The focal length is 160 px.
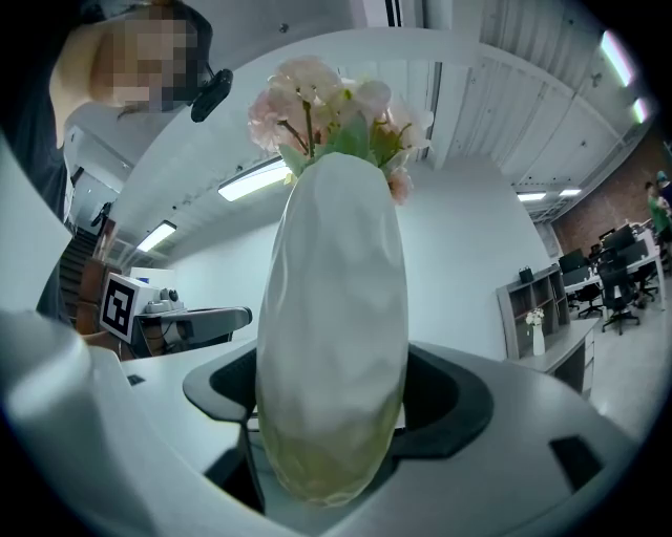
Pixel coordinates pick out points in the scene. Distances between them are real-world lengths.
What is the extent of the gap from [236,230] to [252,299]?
3.172 feet

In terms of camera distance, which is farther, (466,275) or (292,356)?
(466,275)

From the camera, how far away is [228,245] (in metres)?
1.802

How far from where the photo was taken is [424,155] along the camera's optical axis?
57.33 inches

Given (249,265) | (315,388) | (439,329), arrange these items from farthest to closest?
(249,265)
(439,329)
(315,388)

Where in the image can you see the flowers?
(336, 110)

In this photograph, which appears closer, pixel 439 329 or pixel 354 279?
pixel 354 279

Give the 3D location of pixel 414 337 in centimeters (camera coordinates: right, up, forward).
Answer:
(61.8, -56.0, 113.5)

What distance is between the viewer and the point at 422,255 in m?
1.273

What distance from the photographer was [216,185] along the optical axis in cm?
141.6

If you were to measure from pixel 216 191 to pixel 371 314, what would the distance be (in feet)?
7.252

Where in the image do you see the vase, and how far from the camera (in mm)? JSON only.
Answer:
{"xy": [334, 315], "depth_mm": 68}

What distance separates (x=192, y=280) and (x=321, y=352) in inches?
109.70

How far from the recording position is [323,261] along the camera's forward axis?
0.073 m

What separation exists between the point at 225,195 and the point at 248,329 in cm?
134.2

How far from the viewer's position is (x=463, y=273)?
1.144 m

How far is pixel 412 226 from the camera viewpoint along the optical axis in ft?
4.452

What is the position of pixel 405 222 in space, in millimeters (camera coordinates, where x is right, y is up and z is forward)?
(642, 414, 1380)

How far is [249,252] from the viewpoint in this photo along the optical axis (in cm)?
168.9
